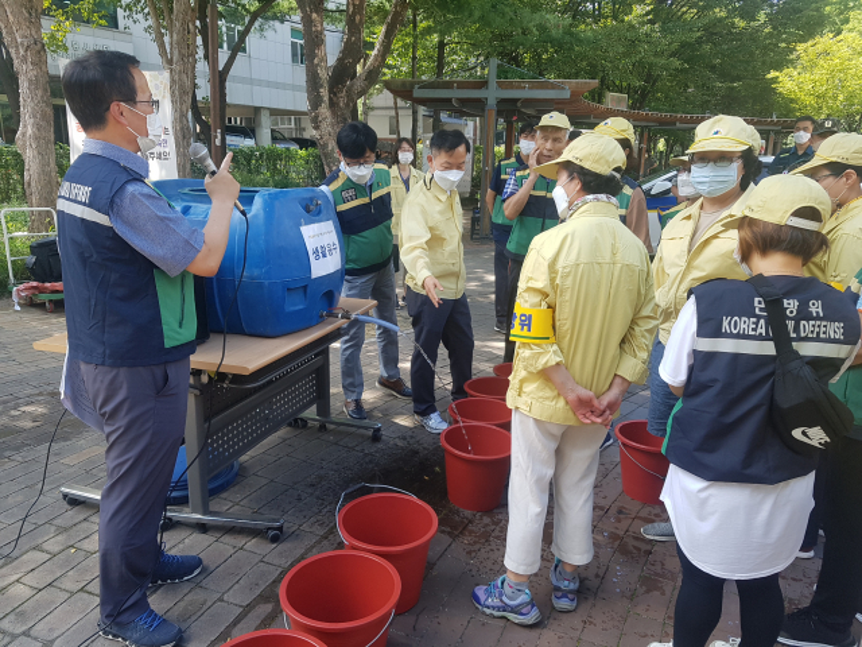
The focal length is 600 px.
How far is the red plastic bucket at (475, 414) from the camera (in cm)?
373.6
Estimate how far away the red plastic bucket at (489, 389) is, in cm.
408.4
